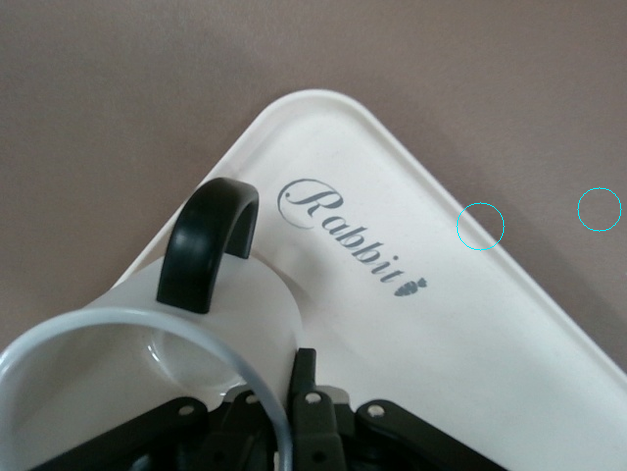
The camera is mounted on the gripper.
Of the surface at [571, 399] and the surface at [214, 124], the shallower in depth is the surface at [214, 124].
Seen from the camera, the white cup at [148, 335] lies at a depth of eighteen centimetres.
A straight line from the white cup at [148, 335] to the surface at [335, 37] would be sixteen centimetres long.
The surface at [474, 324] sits twenty centimetres from the camera.
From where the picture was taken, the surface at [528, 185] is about nineteen centimetres away.
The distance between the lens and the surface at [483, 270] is nineteen centimetres.
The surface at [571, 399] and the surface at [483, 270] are nine centimetres apart.
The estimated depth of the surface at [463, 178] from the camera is nineteen centimetres.
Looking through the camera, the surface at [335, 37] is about seventeen centimetres away.
